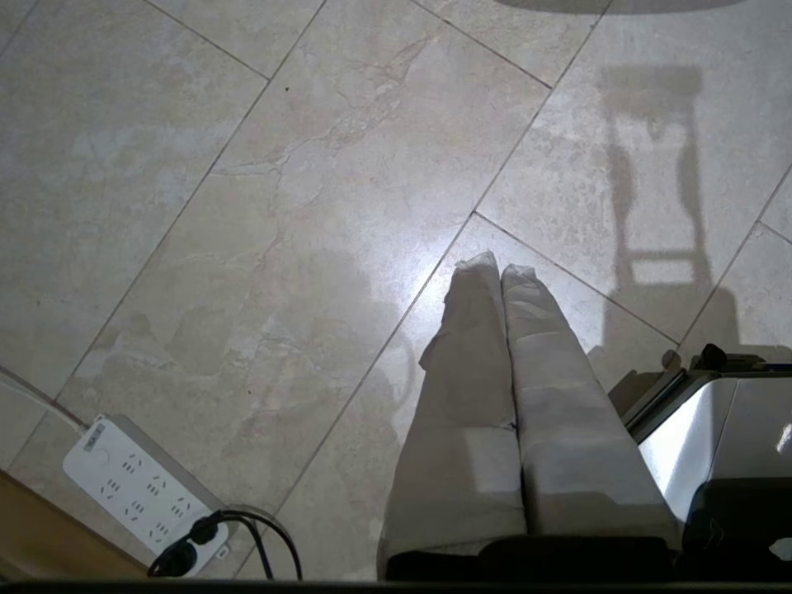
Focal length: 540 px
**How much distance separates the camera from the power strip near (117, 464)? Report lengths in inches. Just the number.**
26.9

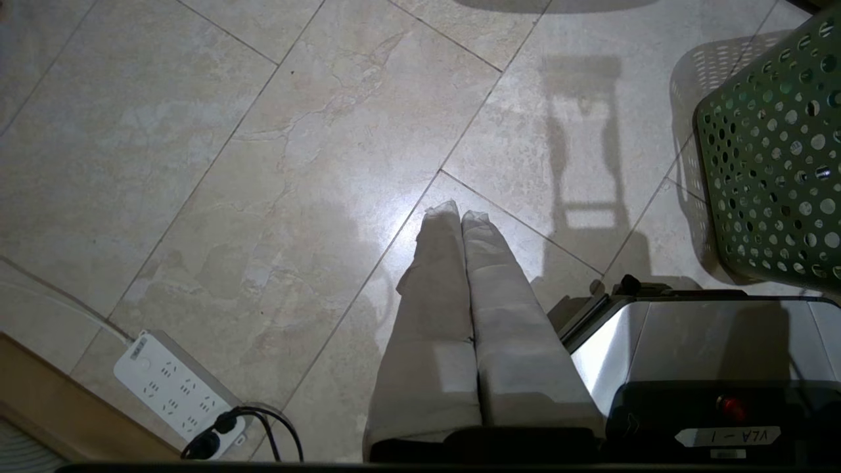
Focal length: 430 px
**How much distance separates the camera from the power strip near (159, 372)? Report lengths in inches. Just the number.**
27.0

